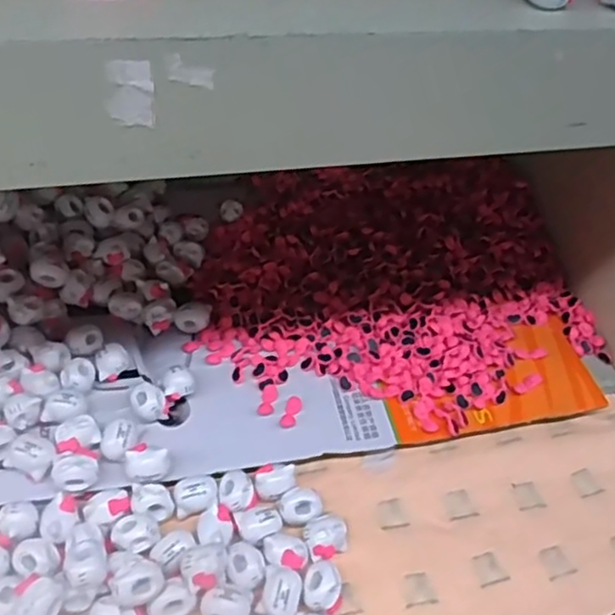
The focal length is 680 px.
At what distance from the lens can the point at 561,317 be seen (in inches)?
20.54

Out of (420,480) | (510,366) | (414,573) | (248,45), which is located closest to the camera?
(248,45)

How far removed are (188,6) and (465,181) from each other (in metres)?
0.38

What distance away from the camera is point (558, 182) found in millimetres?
539

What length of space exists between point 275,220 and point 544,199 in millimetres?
229

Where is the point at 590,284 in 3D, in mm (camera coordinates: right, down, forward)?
(237, -19, 555)

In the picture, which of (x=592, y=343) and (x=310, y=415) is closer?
(x=310, y=415)

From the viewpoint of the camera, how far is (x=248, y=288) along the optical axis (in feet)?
1.70

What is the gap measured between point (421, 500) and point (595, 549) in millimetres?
107

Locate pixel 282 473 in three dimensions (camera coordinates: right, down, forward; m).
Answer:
(-0.015, 0.100, 0.415)

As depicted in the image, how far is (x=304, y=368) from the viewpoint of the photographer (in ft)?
1.57

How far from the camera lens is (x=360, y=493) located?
0.42 meters

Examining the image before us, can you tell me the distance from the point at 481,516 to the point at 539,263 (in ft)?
0.71

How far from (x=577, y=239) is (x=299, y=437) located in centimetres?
29.0

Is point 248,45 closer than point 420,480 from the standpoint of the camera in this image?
Yes

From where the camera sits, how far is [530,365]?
0.48 metres

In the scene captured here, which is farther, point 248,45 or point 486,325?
point 486,325

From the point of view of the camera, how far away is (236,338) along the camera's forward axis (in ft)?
1.62

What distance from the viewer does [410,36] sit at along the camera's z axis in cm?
25.9

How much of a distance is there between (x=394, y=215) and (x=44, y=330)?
0.989 ft

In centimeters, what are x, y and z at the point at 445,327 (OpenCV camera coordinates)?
(10.3, 1.4, 49.8)

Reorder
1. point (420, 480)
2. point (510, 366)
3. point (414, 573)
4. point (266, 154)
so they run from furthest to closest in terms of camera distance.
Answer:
point (510, 366) > point (420, 480) > point (414, 573) > point (266, 154)

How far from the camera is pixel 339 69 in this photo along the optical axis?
0.27 m
